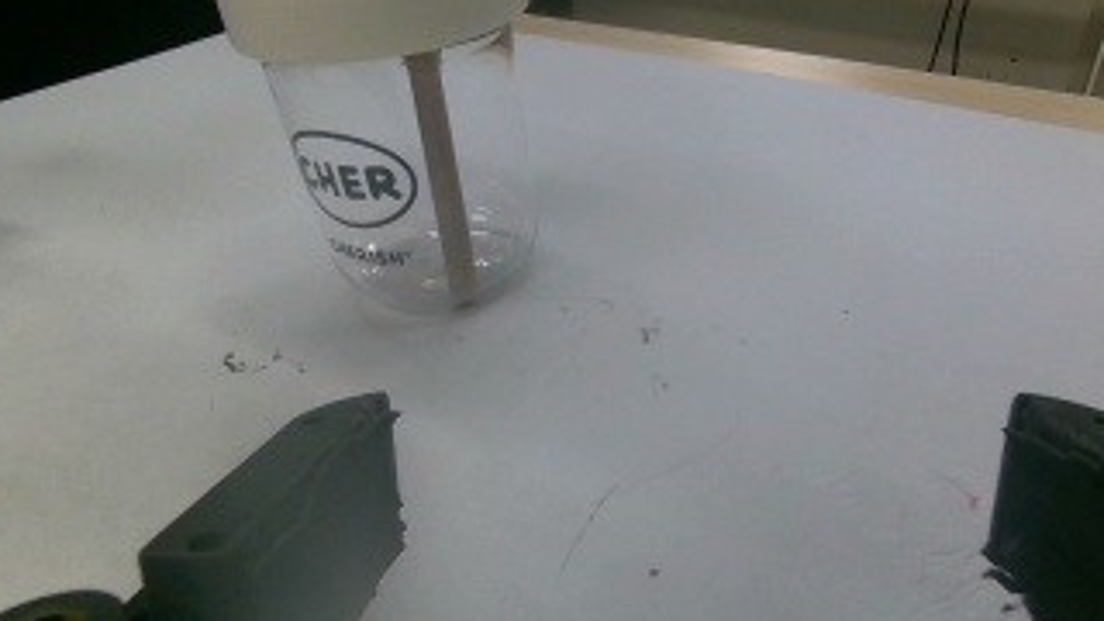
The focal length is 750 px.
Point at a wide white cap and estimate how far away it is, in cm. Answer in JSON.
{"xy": [305, 15], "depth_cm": 17.6}
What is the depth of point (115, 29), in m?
0.777
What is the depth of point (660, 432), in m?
0.200
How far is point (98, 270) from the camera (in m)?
0.286
